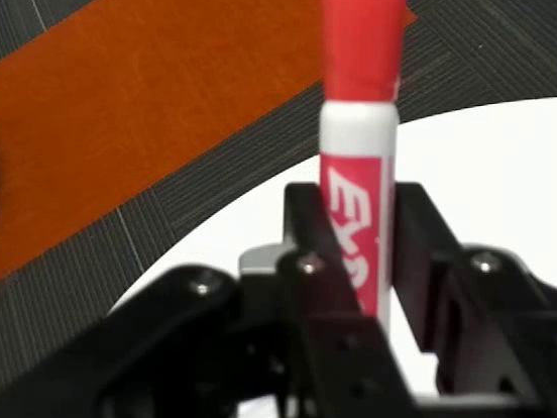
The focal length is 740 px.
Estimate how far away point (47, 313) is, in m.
1.36
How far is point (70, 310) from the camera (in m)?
1.34
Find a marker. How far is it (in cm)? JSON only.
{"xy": [361, 7], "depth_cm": 15.0}
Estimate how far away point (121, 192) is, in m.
1.45
